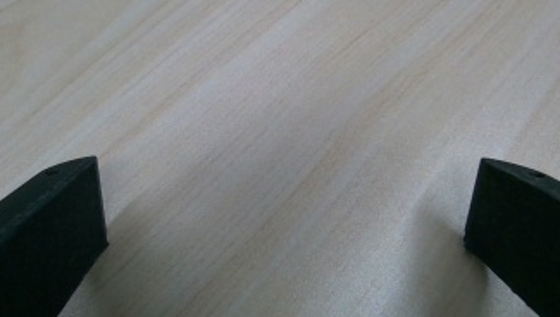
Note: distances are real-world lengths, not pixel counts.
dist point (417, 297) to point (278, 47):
0.085 m.
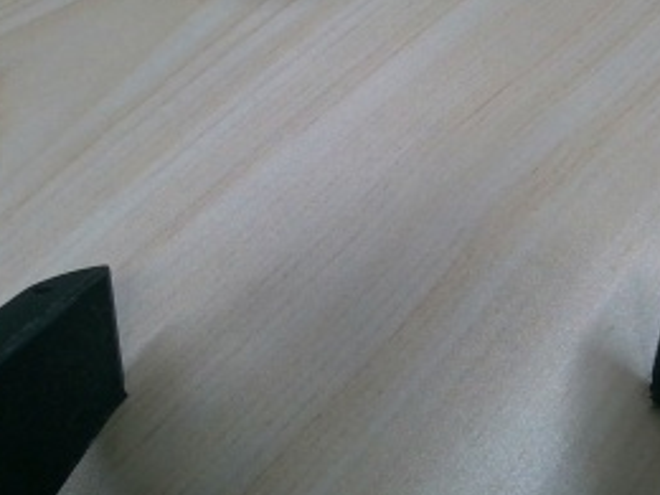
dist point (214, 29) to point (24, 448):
0.109 m.
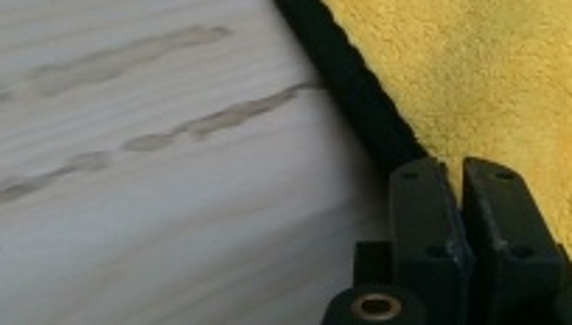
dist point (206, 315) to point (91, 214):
0.033 m.
